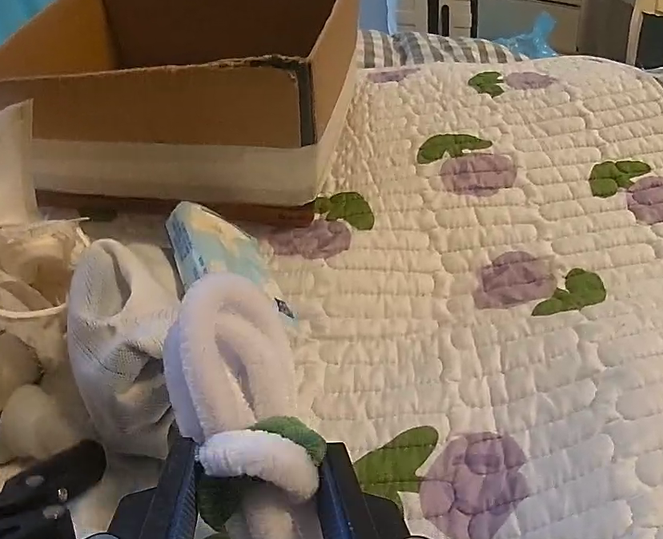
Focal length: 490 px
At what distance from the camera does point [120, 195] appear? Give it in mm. About 279 millimetres.
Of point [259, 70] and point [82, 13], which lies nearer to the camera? Point [259, 70].
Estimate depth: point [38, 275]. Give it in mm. About 189 millimetres.
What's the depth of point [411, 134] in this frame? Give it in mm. About 336 millimetres.
